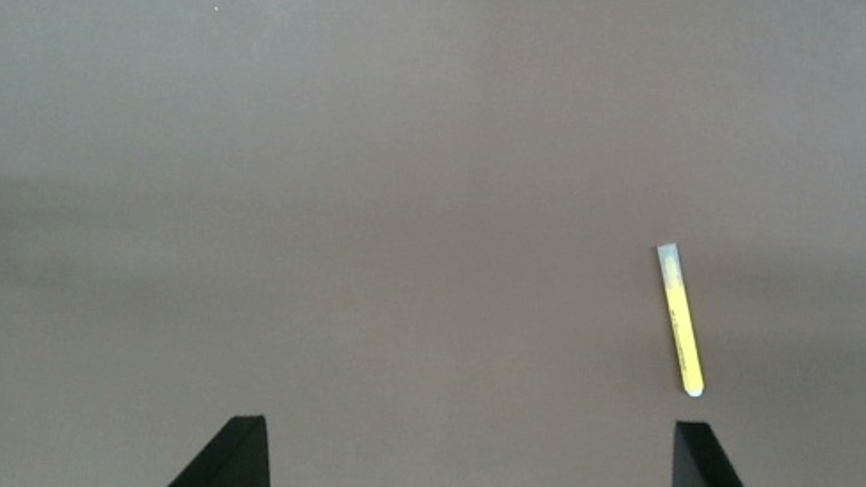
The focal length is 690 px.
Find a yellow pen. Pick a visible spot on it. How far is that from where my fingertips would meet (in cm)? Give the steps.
Where the fingertips would meet: at (478, 436), depth ≈ 16.4 cm
Yellow pen: at (680, 324), depth ≈ 57.9 cm
Ahead = object depth − fingertip depth = 57.9 − 16.4 = 41.5 cm
Right of the fingertips ≈ 14.2 cm
Down from the fingertips ≈ 5.7 cm
Distance = √(ahead² + right² + down²) = √(41.5² + 14.2² + 5.7²) = 44.2 cm
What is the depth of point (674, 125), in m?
0.56
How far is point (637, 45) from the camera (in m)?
0.56
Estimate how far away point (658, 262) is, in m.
0.57
